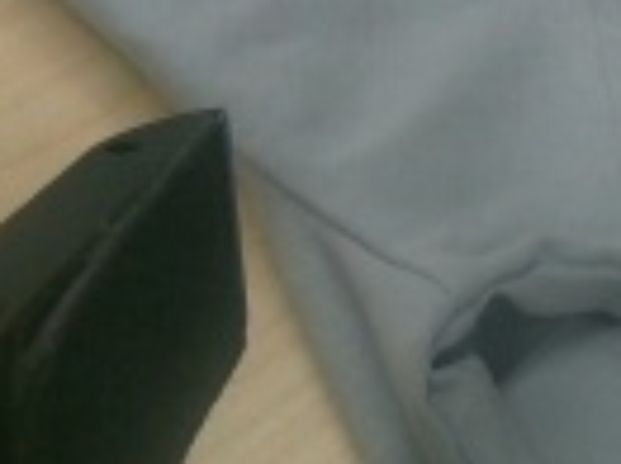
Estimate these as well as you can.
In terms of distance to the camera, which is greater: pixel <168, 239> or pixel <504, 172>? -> Pixel <504, 172>
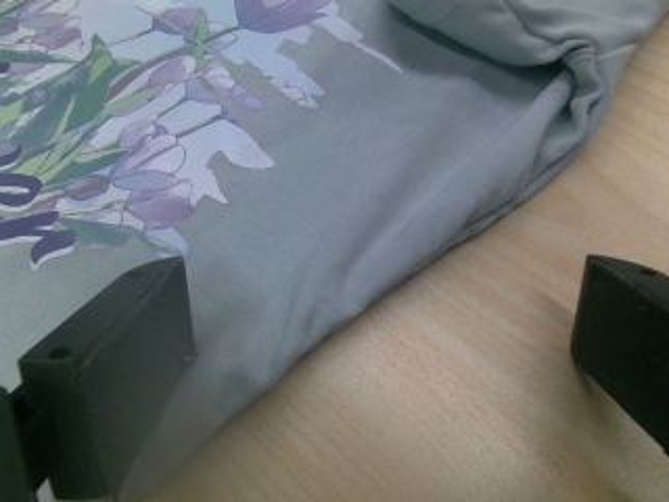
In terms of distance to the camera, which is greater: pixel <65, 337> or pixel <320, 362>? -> Pixel <320, 362>
